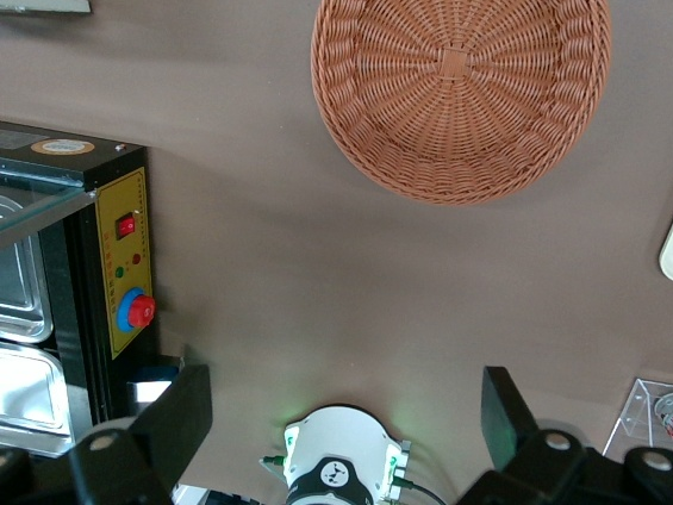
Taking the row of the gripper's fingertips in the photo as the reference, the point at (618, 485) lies below it.
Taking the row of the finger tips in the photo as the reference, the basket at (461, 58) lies above it.
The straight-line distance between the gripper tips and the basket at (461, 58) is 41 cm.
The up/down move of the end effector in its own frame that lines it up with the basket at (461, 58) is 17 cm up.
